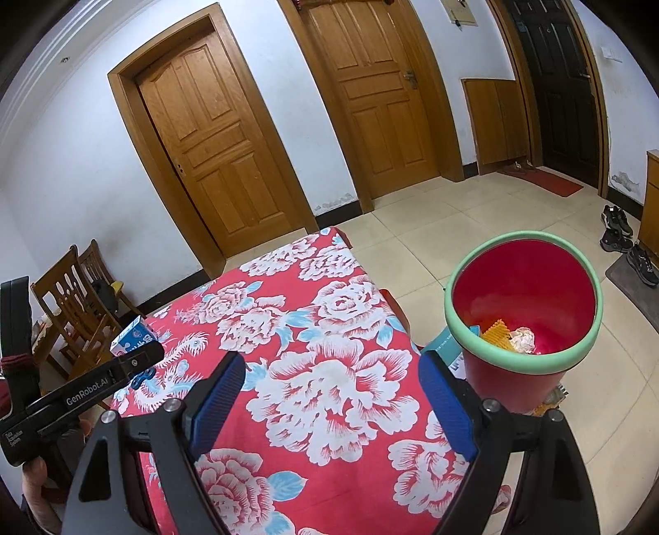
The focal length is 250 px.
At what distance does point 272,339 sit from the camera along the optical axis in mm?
332

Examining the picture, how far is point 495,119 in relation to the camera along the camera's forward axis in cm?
147.5

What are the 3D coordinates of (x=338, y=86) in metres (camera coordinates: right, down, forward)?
(0.060, -1.494, 1.454)

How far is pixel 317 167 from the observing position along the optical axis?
5.330 feet

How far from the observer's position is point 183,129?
1438 millimetres

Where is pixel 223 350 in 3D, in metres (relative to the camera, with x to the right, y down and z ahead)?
(-0.161, 0.096, 0.351)

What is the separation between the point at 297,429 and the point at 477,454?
0.203 metres

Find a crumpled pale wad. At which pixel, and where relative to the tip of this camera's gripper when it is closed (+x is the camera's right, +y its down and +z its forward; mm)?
(522, 340), offset (381, 71, 259)

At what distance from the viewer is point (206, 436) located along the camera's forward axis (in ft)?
0.229

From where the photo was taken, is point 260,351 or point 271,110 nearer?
point 260,351

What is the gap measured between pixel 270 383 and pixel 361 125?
6.465ft

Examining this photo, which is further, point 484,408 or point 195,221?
point 195,221

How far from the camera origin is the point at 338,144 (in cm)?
154.9

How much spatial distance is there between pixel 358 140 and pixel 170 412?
206.2cm

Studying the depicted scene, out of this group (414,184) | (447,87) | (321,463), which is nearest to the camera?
(321,463)

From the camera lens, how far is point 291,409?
9.40 inches

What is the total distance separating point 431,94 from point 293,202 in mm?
1426

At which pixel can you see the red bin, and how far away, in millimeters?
(523,313), 398 millimeters

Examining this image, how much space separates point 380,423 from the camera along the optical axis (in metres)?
0.196
